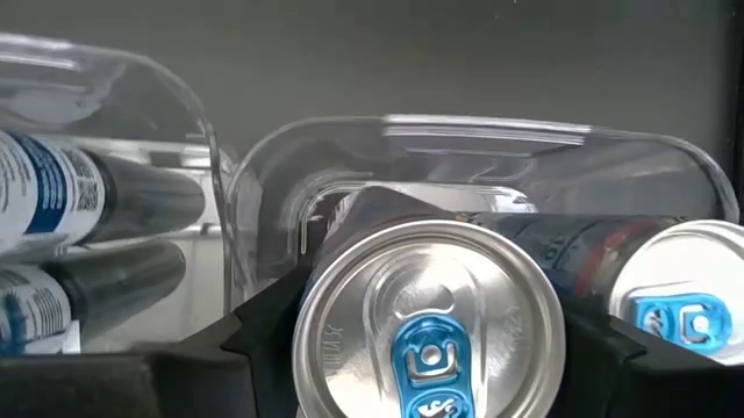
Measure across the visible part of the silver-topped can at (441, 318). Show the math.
Physical span ≈ 5.1 cm
Edges: (298, 318), (562, 318)
Span in pixels = 562 − 298 = 264 px
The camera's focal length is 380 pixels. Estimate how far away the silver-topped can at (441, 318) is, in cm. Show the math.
Distance from the camera = focal length × physical span ÷ span in pixels = 380 × 5.1 ÷ 264 = 7.3 cm
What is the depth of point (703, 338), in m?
0.092
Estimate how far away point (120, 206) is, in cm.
21.1
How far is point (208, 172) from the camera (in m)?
0.222
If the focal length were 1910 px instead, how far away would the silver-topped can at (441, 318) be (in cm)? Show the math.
Distance from the camera = focal length × physical span ÷ span in pixels = 1910 × 5.1 ÷ 264 = 36.9 cm
